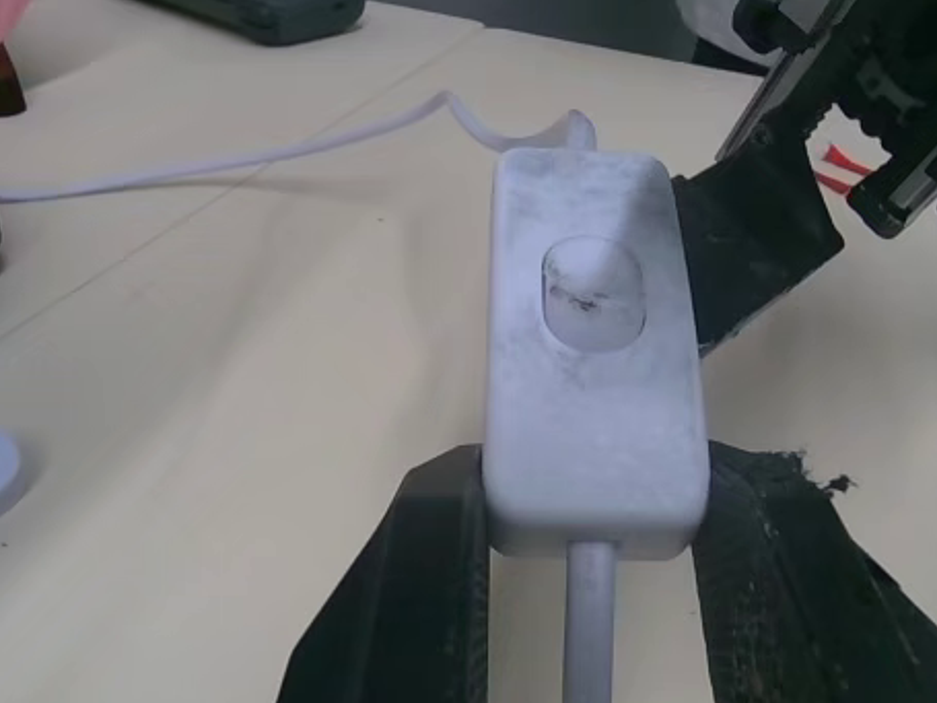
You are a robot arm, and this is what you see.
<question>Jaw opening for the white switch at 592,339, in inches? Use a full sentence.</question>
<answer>For the white switch at 592,339, the width is 0.9 in.</answer>
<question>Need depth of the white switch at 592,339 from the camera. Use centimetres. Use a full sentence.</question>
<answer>The estimated depth of the white switch at 592,339 from the camera is 9.4 cm.</answer>
